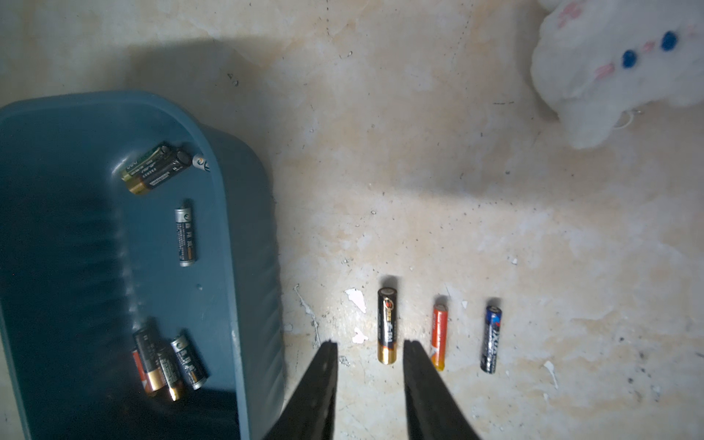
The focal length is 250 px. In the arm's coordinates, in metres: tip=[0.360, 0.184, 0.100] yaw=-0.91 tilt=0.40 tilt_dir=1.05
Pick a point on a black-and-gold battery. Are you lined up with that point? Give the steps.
Black-and-gold battery: pixel (387, 325)
Going straight down, the gripper lands at: (384, 278)
Offset right in the picture ≈ 0.003 m
Offset up in the picture ≈ -0.027 m
Picture right, in the arm's axes = (cos(yaw), sin(yaw)) = (cos(-0.91), sin(-0.91)) = (0.614, -0.790)
Picture up, in the arm's axes = (-sin(yaw), cos(yaw)) = (0.790, 0.614)
Move = offset right × picture right + offset up × picture up = 0.003 × (0.614, -0.790) + (-0.027) × (0.790, 0.614) = (-0.019, -0.019) m
Goal = tip + move = (0.360, 0.184) + (-0.019, -0.019) = (0.341, 0.165) m
Length of the move = √((-0.019)² + (-0.019)²) = 0.027 m
Lined up (within 0.02 m)? 0.027 ≥ 0.02, so no
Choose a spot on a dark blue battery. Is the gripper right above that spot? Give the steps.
Dark blue battery: pixel (491, 339)
Going straight down, the gripper lands at: (384, 278)
Offset right in the picture ≈ 0.073 m
Offset up in the picture ≈ -0.033 m
Picture right, in the arm's axes = (cos(yaw), sin(yaw)) = (cos(-0.91), sin(-0.91)) = (0.614, -0.790)
Picture up, in the arm's axes = (-sin(yaw), cos(yaw)) = (0.790, 0.614)
Move = offset right × picture right + offset up × picture up = 0.073 × (0.614, -0.790) + (-0.033) × (0.790, 0.614) = (0.019, -0.078) m
Goal = tip + move = (0.360, 0.184) + (0.019, -0.078) = (0.379, 0.106) m
Length of the move = √(0.019² + (-0.078)²) = 0.080 m
Lined up (within 0.02 m)? 0.080 ≥ 0.02, so no
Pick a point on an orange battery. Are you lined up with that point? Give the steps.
Orange battery: pixel (438, 337)
Going straight down, the gripper lands at: (384, 278)
Offset right in the picture ≈ 0.039 m
Offset up in the picture ≈ -0.034 m
Picture right, in the arm's axes = (cos(yaw), sin(yaw)) = (cos(-0.91), sin(-0.91)) = (0.614, -0.790)
Picture up, in the arm's axes = (-sin(yaw), cos(yaw)) = (0.790, 0.614)
Move = offset right × picture right + offset up × picture up = 0.039 × (0.614, -0.790) + (-0.034) × (0.790, 0.614) = (-0.003, -0.052) m
Goal = tip + move = (0.360, 0.184) + (-0.003, -0.052) = (0.357, 0.132) m
Length of the move = √((-0.003)² + (-0.052)²) = 0.052 m
Lined up (within 0.02 m)? 0.052 ≥ 0.02, so no
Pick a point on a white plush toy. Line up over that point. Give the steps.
White plush toy: pixel (609, 64)
Going straight down, the gripper lands at: (384, 278)
Offset right in the picture ≈ 0.105 m
Offset up in the picture ≈ 0.116 m
Picture right, in the arm's axes = (cos(yaw), sin(yaw)) = (cos(-0.91), sin(-0.91)) = (0.614, -0.790)
Picture up, in the arm's axes = (-sin(yaw), cos(yaw)) = (0.790, 0.614)
Move = offset right × picture right + offset up × picture up = 0.105 × (0.614, -0.790) + 0.116 × (0.790, 0.614) = (0.156, -0.012) m
Goal = tip + move = (0.360, 0.184) + (0.156, -0.012) = (0.516, 0.172) m
Length of the move = √(0.156² + (-0.012)²) = 0.156 m
Lined up already (within 0.02 m)? 0.156 ≥ 0.02, so no
